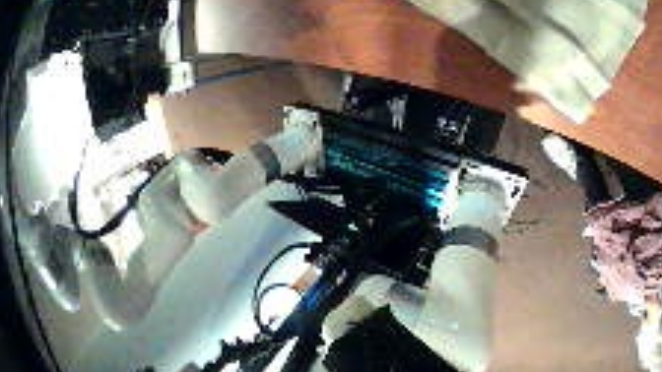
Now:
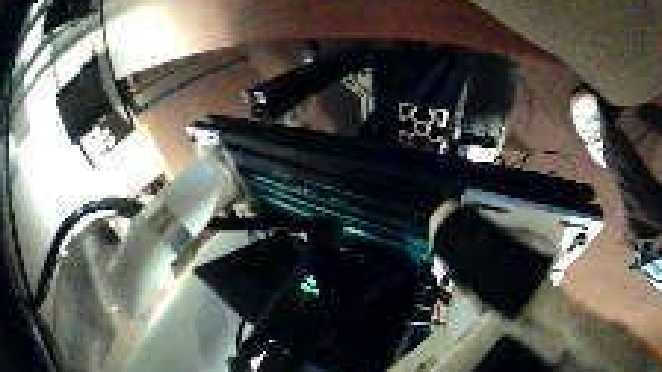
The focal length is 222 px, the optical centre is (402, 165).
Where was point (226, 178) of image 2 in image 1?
[311, 145]
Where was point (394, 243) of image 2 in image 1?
[420, 195]
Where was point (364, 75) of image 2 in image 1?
[401, 100]
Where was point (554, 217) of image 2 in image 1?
[503, 175]
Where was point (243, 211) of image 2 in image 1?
[311, 172]
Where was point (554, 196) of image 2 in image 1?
[504, 167]
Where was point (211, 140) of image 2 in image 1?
[311, 117]
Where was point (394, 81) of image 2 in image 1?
[420, 107]
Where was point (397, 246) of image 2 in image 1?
[421, 197]
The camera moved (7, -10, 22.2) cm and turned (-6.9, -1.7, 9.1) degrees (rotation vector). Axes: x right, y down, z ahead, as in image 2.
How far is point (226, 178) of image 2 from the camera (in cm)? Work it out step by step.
In image 1: (311, 145)
Lens distortion: too large to triangulate
Depth by eye ~ 30.4 cm
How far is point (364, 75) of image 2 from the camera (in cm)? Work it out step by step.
In image 1: (401, 100)
Lens distortion: small
Without the rotation = (401, 100) rotated by (6.9, 1.7, -9.1) degrees = (395, 70)
Parallax in x = 395 - 364 = 31 px
Pixels from centre = 395 - 402 = -7 px
Depth = (focal length * move right - pixels from centre * move ahead) / parallax = (222 * 7 - (-7) * 22.2) / 31 = (1554 - (-155.4)) / 31 = 1709.4 / 31 = 55.1 cm
